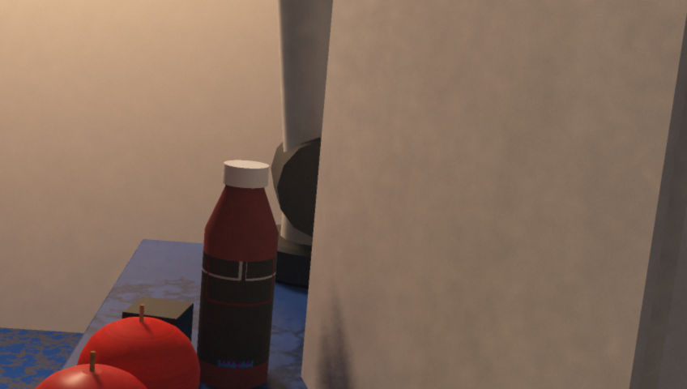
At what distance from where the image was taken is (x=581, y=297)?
0.310 metres

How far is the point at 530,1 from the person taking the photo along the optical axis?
35.2cm

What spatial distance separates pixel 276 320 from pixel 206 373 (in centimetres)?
14.9

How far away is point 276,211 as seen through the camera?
2859 millimetres

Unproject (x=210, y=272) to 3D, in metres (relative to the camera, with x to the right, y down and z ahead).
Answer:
(-0.087, 0.051, 0.637)

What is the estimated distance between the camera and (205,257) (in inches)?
25.25

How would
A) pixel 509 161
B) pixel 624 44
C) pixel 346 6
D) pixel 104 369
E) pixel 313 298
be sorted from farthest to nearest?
pixel 313 298 > pixel 346 6 > pixel 104 369 > pixel 509 161 > pixel 624 44

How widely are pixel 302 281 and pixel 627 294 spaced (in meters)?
0.613

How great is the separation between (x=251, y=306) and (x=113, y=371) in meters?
0.155

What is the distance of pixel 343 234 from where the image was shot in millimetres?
584

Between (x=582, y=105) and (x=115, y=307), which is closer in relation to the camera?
(x=582, y=105)

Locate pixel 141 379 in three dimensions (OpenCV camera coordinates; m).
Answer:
(-0.111, 0.102, 0.536)

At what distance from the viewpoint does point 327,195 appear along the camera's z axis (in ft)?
2.051

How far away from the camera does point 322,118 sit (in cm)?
87.9

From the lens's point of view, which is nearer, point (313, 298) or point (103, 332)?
point (103, 332)

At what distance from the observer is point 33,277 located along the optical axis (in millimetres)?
2860

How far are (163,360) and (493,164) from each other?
0.252 metres
